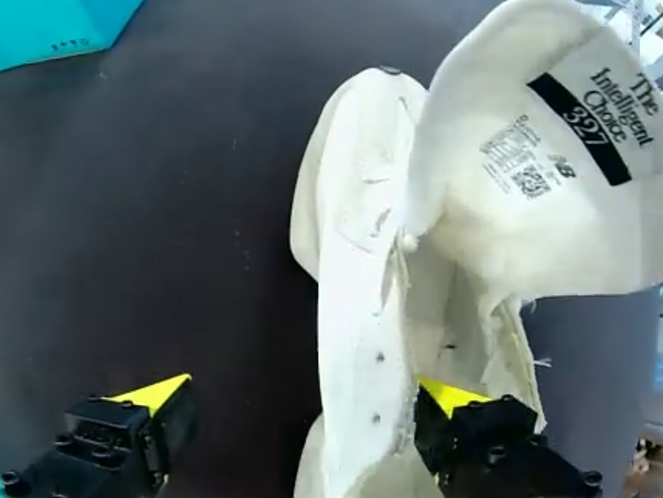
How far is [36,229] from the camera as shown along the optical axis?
0.168 metres

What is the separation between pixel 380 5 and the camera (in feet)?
0.824

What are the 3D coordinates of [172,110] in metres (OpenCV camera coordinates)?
(-0.112, -0.101, 0.200)

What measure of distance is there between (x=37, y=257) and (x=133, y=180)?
0.097 meters

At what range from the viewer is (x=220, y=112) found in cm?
20.5

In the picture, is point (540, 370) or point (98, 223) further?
point (540, 370)

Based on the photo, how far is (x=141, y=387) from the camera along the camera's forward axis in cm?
16.3

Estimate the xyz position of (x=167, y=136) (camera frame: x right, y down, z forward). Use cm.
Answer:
(-11.1, -7.9, 19.6)

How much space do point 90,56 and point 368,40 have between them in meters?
0.253

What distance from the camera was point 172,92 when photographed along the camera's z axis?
0.667 ft

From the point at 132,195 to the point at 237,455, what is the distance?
0.590 ft

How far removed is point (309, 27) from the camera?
0.762 feet

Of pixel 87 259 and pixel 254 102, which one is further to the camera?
pixel 254 102

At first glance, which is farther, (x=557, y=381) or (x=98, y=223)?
(x=557, y=381)

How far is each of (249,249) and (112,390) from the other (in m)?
0.130

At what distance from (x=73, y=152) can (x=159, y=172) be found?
85 millimetres

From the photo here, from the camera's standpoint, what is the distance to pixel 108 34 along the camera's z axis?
193mm

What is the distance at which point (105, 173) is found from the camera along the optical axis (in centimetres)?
18.5

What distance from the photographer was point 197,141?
198 millimetres

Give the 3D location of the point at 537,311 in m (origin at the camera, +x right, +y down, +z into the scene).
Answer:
(0.158, 0.046, 0.211)

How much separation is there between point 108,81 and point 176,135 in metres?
0.098
